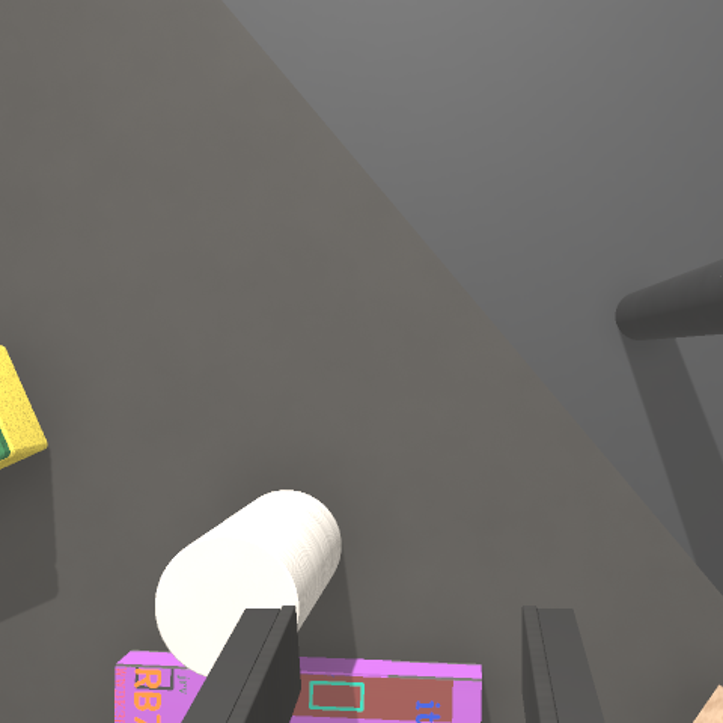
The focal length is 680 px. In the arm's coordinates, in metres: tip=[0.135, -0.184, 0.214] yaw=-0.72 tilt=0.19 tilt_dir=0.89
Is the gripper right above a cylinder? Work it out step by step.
Cylinder: at (246, 573)
Where the gripper would land: (450, 450)
Offset right in the image ≈ -0.077 m
Offset up in the image ≈ -0.035 m
Image right, in the arm's axes = (cos(yaw), sin(yaw)) = (cos(-0.72), sin(-0.72)) = (0.752, -0.659)
Image up, in the arm's axes = (-sin(yaw), cos(yaw)) = (0.659, 0.752)
Move = offset right * image right + offset up * image up = -0.077 * (0.752, -0.659) + (-0.035) * (0.659, 0.752) = (-0.081, 0.024) m
Goal = tip + move = (0.135, -0.184) + (-0.081, 0.024) = (0.054, -0.160) m
Length of the move = sqrt((-0.081)^2 + 0.024^2) = 0.084 m
Lined up (within 0.02 m)? 0.084 >= 0.02, so no
